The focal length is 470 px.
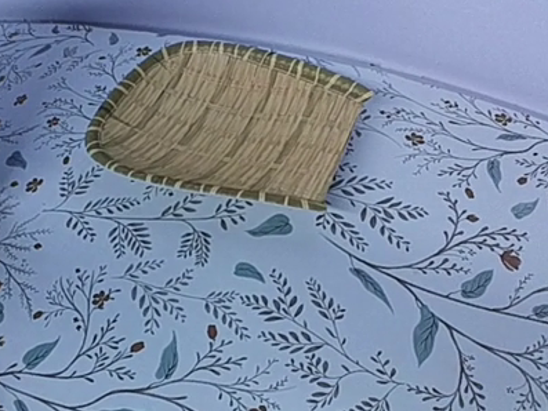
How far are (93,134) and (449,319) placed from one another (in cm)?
29.8

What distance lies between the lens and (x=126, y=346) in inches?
11.27

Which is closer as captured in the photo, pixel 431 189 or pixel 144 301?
pixel 144 301

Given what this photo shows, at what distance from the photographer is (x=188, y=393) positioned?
266 millimetres

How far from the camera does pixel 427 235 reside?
321 millimetres

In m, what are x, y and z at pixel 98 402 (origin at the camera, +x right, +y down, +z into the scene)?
(-0.110, 0.123, 0.264)

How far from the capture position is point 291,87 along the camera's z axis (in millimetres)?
387

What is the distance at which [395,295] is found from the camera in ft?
0.970

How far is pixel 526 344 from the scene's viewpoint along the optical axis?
26.7 cm

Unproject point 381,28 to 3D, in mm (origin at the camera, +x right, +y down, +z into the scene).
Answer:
(104, -170, 424)

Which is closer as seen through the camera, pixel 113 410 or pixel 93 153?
pixel 113 410

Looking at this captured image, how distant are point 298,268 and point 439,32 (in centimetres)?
26.0

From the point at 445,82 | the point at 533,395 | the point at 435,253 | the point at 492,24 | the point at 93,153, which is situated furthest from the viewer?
the point at 445,82

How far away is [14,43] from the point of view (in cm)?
54.0

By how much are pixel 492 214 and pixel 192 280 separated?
0.224m

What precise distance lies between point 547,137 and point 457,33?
0.404ft

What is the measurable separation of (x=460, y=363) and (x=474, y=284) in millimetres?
57

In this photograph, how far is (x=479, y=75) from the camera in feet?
1.361

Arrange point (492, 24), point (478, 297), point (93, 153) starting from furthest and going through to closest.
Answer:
point (492, 24)
point (93, 153)
point (478, 297)

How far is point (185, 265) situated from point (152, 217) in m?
0.052

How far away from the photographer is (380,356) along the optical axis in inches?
10.73

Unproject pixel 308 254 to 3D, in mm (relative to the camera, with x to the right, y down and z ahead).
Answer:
(24, 33, 319)

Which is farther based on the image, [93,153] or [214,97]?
[214,97]
